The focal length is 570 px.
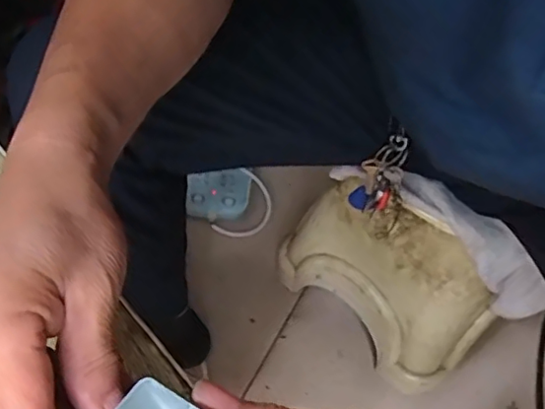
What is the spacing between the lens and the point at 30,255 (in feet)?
0.692

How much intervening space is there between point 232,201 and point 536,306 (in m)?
0.472

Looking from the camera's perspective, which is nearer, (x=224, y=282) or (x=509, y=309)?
(x=509, y=309)

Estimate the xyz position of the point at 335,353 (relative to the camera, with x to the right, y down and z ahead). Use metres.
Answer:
(0.088, 0.214, 0.825)

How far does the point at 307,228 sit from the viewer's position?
31.54 inches

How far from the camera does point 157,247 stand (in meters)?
0.526

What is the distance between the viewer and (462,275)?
2.151 feet

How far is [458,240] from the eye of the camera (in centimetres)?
63.2

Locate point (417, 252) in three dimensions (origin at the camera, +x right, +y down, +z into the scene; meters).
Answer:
(0.161, 0.055, 0.662)

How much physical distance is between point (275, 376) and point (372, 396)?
0.131 meters

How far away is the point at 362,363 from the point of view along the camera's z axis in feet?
2.675

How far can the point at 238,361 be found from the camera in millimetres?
797

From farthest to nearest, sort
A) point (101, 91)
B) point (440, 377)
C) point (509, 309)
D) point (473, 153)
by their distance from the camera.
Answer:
1. point (440, 377)
2. point (509, 309)
3. point (473, 153)
4. point (101, 91)

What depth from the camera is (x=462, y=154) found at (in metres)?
0.404

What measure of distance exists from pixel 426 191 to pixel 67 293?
1.567 feet

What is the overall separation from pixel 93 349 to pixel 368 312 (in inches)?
22.50

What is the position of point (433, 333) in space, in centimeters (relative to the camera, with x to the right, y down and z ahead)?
(19.5, 16.0, 72.3)

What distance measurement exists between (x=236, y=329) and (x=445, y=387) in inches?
11.77

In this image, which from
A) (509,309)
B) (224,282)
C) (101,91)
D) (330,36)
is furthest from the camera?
(224,282)

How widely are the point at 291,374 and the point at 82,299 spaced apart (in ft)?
2.004

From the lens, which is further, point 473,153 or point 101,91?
point 473,153

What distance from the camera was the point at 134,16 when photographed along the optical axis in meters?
0.322

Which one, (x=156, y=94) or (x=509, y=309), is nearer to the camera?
(x=156, y=94)
